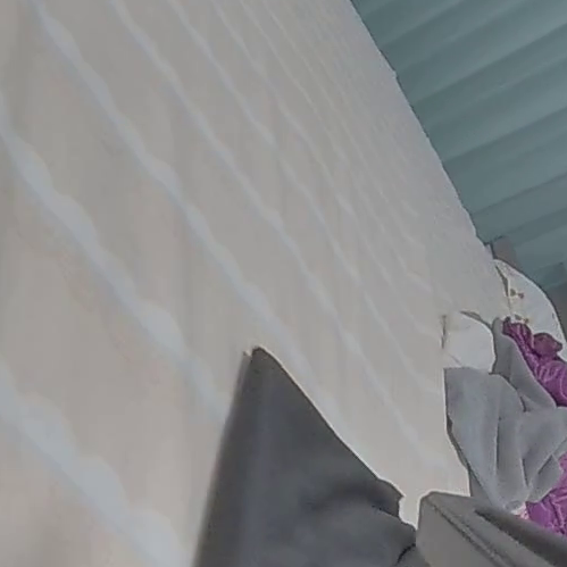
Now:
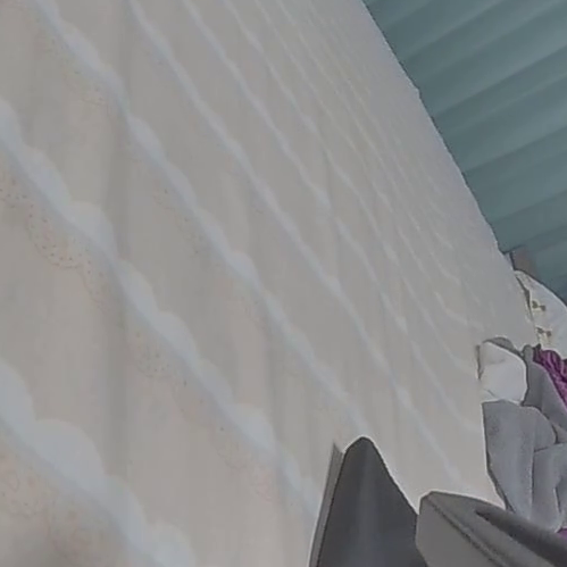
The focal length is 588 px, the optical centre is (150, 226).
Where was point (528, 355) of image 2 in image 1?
[497, 326]
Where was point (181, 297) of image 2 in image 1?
[82, 183]
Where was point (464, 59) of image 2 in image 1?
[445, 47]
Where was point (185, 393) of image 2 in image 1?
[77, 274]
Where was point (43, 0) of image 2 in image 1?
out of view
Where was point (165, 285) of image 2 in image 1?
[64, 168]
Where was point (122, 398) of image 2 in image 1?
out of view
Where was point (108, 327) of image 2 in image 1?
out of view
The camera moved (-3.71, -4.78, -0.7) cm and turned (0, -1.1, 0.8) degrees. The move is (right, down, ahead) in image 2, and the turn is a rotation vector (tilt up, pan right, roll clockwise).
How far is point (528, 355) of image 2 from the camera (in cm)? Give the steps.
In image 1: (497, 326)
Lens distortion: too large to triangulate
Depth by eye ≈ 69.8 cm
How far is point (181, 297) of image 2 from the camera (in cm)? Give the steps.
In image 1: (82, 183)
Lens distortion: small
Corrected for the turn = (82, 183) rotated by (0, 1.1, -0.8) degrees = (93, 184)
Parallax in y = 184 − 297 = -113 px
Pixels from centre = 184 − 226 = -42 px
Depth = (focal length × move down − pixels from centre × move ahead) ÷ parallax = (588 × (-4.78) − (-42) × (-0.7)) ÷ (-113) = (-2810.64 − 29.4) ÷ (-113) = -2840.04 ÷ (-113) = 25.1 cm
